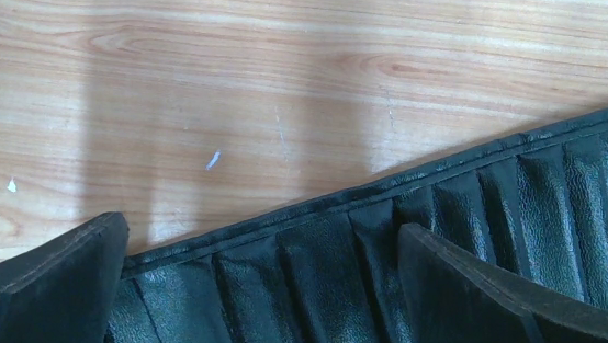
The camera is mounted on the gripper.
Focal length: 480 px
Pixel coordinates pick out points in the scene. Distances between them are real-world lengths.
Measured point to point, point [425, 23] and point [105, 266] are 12.0 cm apart.
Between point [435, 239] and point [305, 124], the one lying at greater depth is point [305, 124].
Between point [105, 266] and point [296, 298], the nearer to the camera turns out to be point [105, 266].
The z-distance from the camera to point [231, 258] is 15.0 cm.
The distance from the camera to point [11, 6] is 13.3 cm.
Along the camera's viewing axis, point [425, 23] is 15.1 cm out.
